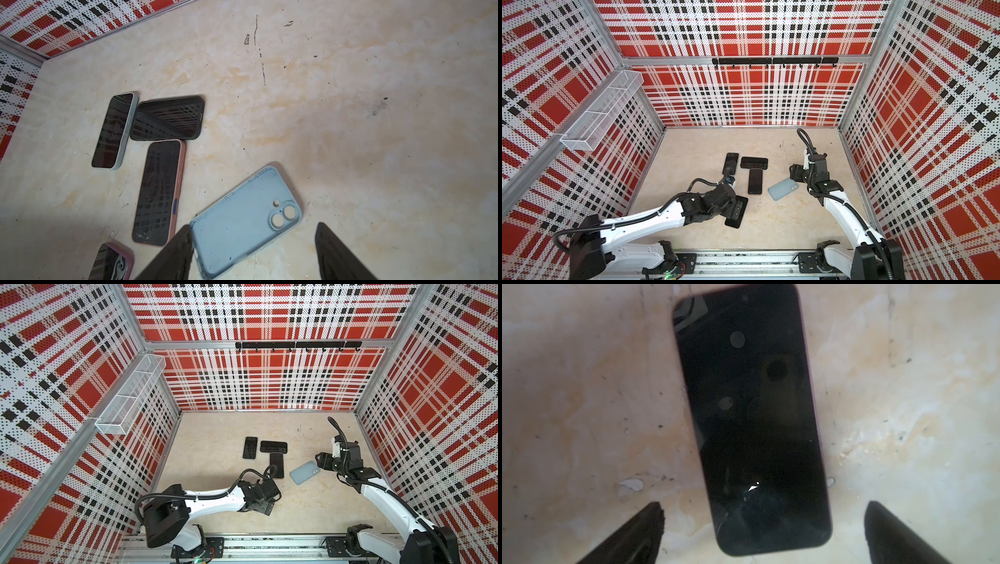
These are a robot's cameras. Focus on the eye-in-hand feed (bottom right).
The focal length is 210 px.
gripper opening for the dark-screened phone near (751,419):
7.5 cm.
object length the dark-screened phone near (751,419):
15.6 cm.
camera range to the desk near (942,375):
11.8 cm.
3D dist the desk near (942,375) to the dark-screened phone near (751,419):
11.2 cm.
